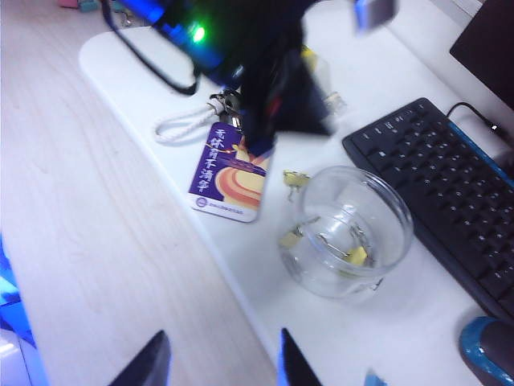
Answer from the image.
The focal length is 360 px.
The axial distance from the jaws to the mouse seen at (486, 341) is 136 millimeters.
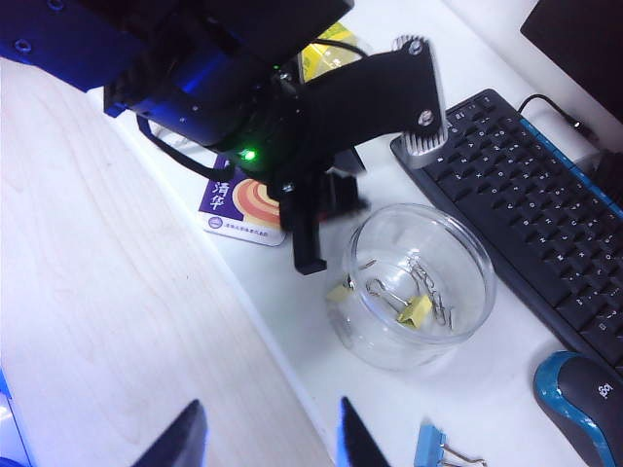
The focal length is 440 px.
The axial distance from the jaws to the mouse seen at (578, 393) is 139 millimeters.
